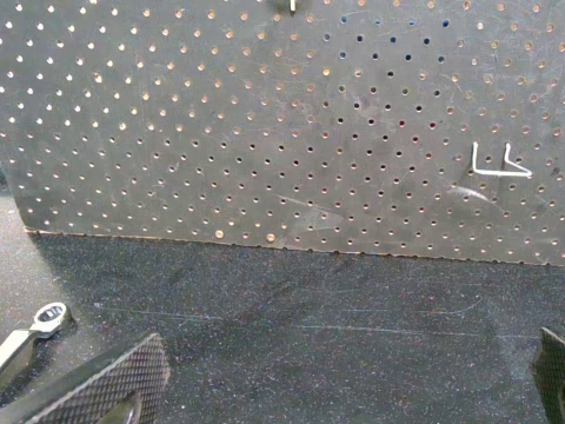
In the wrist camera image, does the gripper need to move up or down to point straight at the wrench at [7, 363]? Return JSON. Answer: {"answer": "down"}
How far left/right must the TCP travel to sit in line with the pegboard at [221, 121] (cm)? A rough figure will do. Return JSON. Positive means left. Answer: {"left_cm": 12}
What's the approach distance from the fingertips to the wrench at [7, 363] (cm)? A rough figure will do. Return JSON. Answer: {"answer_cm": 10}
How far must I push the gripper forward so the fingertips line up with the pegboard at [221, 121] (cm)? A rough figure will do. Return JSON. Answer: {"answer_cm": 26}
How far do I shift left or right to line up with the wrench at [7, 363] (cm)? A rough figure will do. Return JSON. Positive means left. Answer: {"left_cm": 23}
